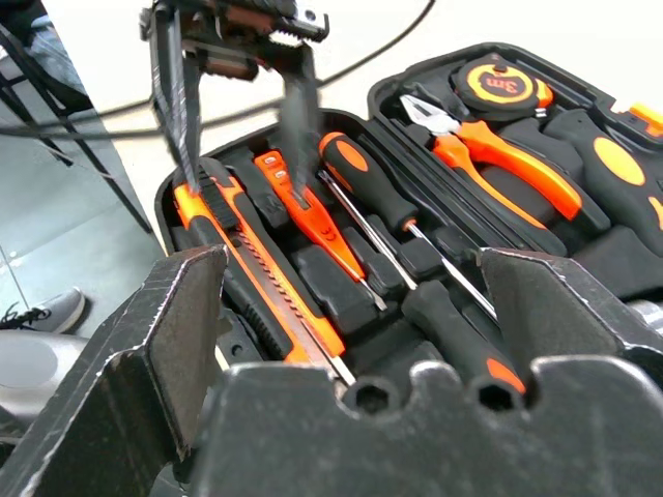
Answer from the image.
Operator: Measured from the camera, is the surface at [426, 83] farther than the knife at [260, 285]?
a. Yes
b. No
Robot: a
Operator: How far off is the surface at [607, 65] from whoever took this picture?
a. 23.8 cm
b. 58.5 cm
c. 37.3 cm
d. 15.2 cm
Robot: c
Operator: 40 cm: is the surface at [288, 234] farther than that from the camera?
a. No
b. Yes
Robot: a
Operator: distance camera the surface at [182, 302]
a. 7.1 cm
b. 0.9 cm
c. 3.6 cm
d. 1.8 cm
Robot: a
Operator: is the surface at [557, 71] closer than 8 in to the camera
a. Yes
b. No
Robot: b
